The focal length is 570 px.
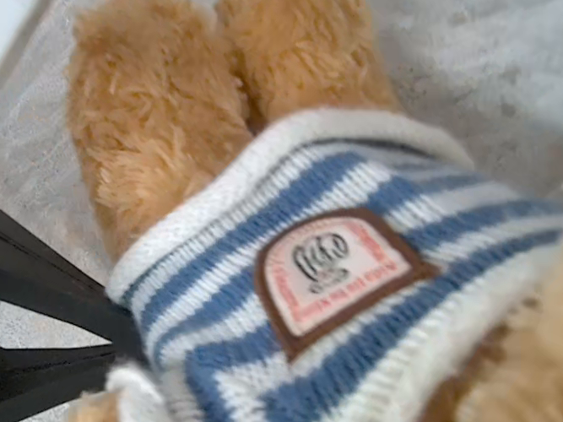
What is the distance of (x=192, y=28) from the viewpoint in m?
0.210

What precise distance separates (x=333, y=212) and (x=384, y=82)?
0.286ft

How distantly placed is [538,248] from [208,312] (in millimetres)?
70

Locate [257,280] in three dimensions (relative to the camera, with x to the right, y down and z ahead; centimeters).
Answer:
(-0.7, 1.6, 13.8)

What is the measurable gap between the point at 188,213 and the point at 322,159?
3.8 centimetres

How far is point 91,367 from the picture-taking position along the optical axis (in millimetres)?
171

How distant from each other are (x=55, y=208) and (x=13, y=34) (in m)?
0.220

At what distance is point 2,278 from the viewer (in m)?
0.149

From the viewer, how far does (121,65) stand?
19.4 centimetres

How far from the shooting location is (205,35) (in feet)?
0.698

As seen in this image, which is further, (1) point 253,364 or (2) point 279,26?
(2) point 279,26

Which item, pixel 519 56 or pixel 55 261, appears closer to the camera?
pixel 55 261

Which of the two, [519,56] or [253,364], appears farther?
[519,56]

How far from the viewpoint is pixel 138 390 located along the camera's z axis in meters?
0.123

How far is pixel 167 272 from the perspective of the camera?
0.154 metres

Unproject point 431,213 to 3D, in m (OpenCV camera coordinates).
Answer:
(0.031, 0.001, 0.136)

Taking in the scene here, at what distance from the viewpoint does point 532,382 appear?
0.102m

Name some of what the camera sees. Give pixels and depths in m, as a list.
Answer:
- blue-and-white striped shirt (249, 392): 0.121 m
